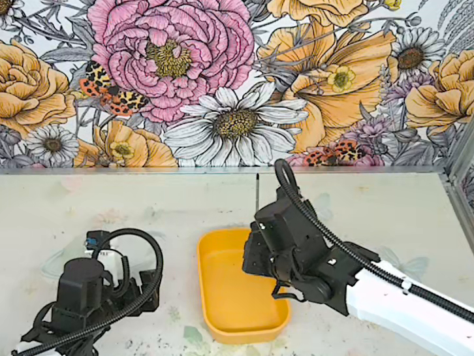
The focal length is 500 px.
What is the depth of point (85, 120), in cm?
116.9
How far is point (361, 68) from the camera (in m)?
1.072
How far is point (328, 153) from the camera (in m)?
1.252
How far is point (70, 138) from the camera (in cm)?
120.3
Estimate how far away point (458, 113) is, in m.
1.158
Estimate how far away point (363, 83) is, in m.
1.098
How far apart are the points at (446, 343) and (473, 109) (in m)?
0.831
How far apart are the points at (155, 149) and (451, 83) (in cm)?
69.3
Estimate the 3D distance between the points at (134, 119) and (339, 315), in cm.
63.1
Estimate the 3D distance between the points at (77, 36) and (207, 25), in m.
0.264
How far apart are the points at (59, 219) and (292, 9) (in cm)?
67.2
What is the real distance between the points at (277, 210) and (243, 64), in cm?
50.9
